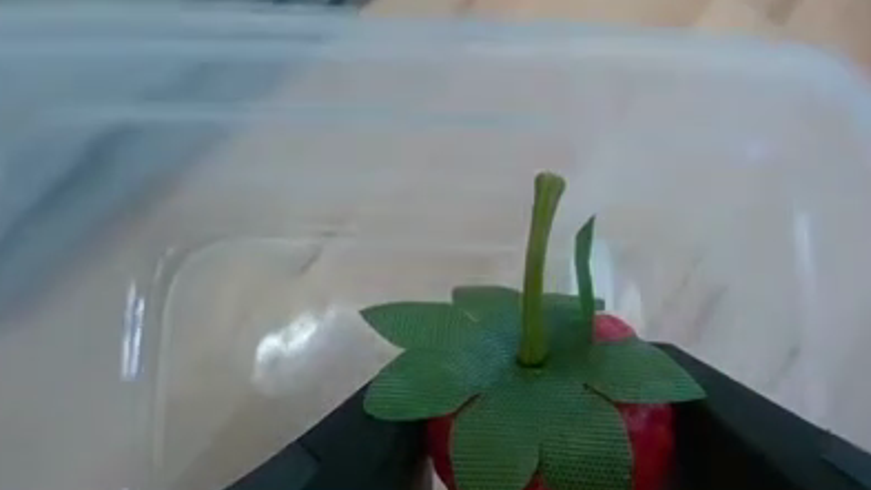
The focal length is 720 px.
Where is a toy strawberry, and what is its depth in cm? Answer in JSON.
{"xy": [539, 389], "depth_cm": 8.3}
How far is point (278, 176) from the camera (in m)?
0.196
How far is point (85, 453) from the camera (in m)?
0.181
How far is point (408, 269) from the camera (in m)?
0.195
